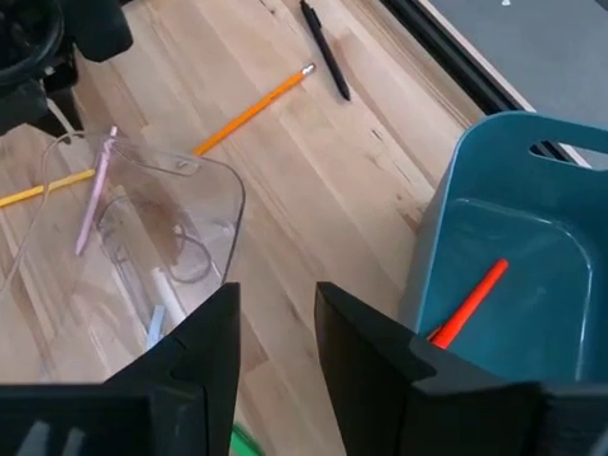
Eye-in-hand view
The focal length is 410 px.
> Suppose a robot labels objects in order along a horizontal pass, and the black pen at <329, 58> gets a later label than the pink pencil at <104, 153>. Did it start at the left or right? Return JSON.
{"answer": "left"}
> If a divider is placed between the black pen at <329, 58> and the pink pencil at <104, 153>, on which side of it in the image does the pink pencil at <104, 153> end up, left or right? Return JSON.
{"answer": "left"}
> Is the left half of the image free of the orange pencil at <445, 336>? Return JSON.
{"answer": "yes"}
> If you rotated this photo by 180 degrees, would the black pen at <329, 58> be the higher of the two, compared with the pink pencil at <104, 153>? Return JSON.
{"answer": "no"}
